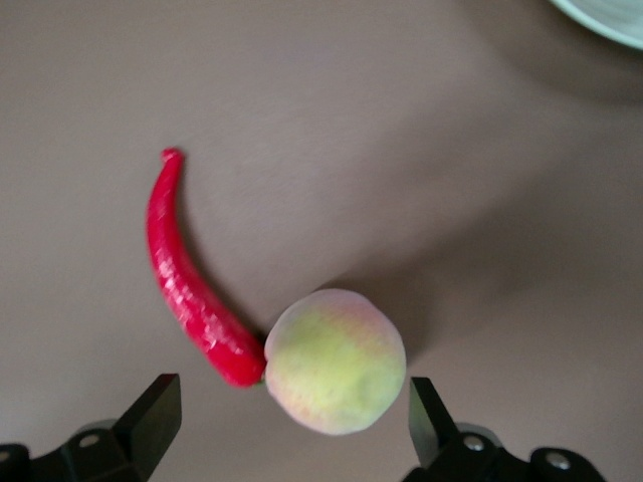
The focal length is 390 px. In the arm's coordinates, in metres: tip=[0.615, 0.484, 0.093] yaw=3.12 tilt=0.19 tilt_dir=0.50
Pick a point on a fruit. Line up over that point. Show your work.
Fruit: pixel (336, 371)
Spot straight below the gripper: (309, 357)
Offset right in the picture ≈ 0.013 m
Offset up in the picture ≈ -0.006 m
Picture right, in the arm's axes = (cos(yaw), sin(yaw)) = (cos(3.12), sin(3.12)) = (-1.000, 0.022)
Picture up, in the arm's axes = (-sin(yaw), cos(yaw)) = (-0.022, -1.000)
Move = offset right × picture right + offset up × picture up = 0.013 × (-1.000, 0.022) + (-0.006) × (-0.022, -1.000) = (-0.013, 0.006) m
Goal = tip + move = (0.615, 0.484) + (-0.013, 0.006) = (0.602, 0.490) m
Length of the move = √((-0.013)² + 0.006²) = 0.014 m
Lined up already (within 0.02 m)? 0.014 < 0.02, so yes
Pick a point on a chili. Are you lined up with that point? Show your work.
Chili: pixel (211, 325)
Spot straight below the gripper: (309, 357)
Offset right in the picture ≈ -0.071 m
Offset up in the picture ≈ -0.008 m, after correcting for the viewing angle (in raw pixels, the point is above the landing spot)
Picture right, in the arm's axes = (cos(yaw), sin(yaw)) = (cos(3.12), sin(3.12)) = (-1.000, 0.022)
Picture up, in the arm's axes = (-sin(yaw), cos(yaw)) = (-0.022, -1.000)
Move = offset right × picture right + offset up × picture up = -0.071 × (-1.000, 0.022) + (-0.008) × (-0.022, -1.000) = (0.071, 0.006) m
Goal = tip + move = (0.615, 0.484) + (0.071, 0.006) = (0.686, 0.490) m
Length of the move = √(0.071² + 0.006²) = 0.071 m
Lined up (within 0.02 m)? 0.071 ≥ 0.02, so no
